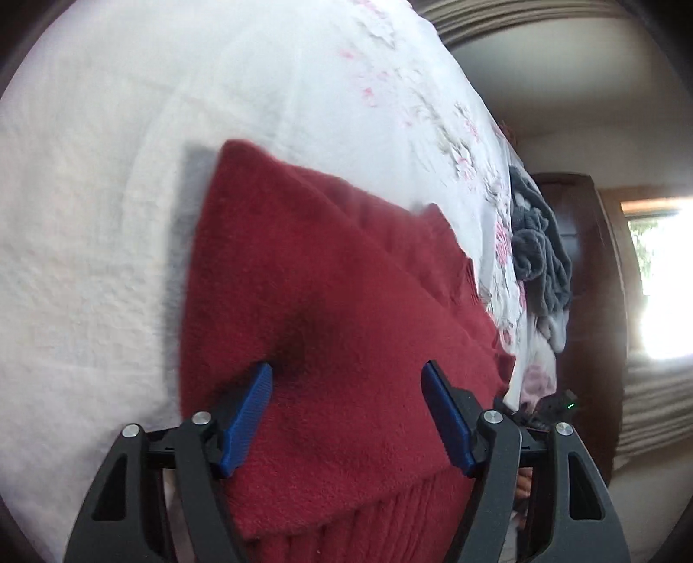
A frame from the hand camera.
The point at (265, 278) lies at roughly eleven centimetres from the camera.
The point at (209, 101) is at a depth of ten centimetres.
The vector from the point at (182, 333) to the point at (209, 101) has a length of twelve centimetres.
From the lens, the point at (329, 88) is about nineteen centimetres away.
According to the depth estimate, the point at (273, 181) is twelve centimetres from the camera.
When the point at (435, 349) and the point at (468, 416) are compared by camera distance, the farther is the point at (435, 349).
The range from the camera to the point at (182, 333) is nine centimetres.
